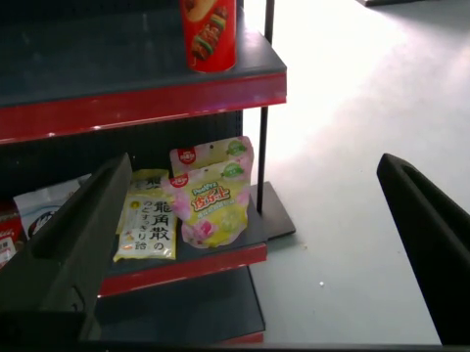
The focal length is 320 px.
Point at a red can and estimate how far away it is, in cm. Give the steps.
Location: (216, 25)
Edges: (184, 36), (235, 36)
Size in pixels = 235 - 184 = 51 px
Real size ≈ 6.2 cm
Depth = focal length * real size / size in pixels = 320 * 6.2 / 51 = 38.9 cm
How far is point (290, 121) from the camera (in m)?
1.844
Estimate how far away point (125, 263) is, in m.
0.687
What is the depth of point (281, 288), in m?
1.184
